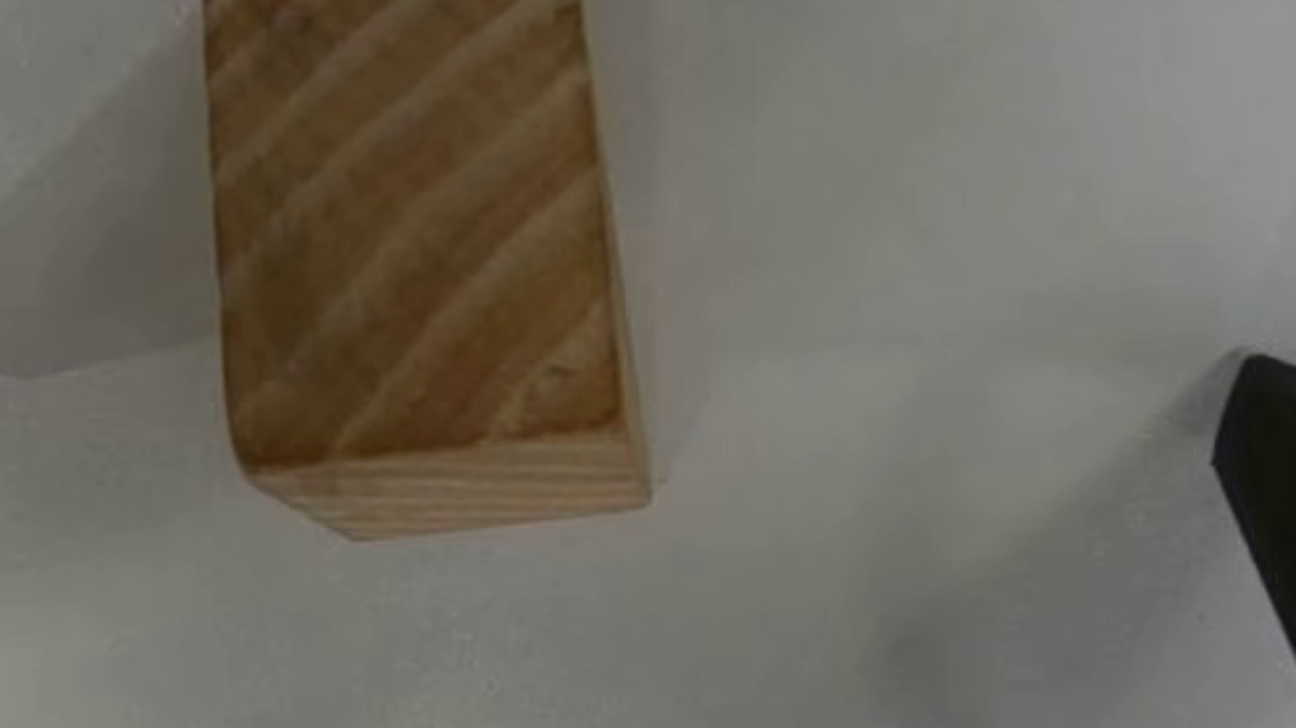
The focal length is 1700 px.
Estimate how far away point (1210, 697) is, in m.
0.145
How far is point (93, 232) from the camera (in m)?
0.125
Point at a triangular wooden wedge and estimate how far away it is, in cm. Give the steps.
Location: (421, 224)
Opposite edges: (217, 263), (612, 206)
Size in the image = √((612 − 217)² + (263 − 206)²) = 399 px
True size ≈ 2.5 cm
Distance from the camera = focal length × true size / size in the image = 1700 × 2.5 / 399 = 10.7 cm
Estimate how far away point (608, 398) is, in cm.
10.5
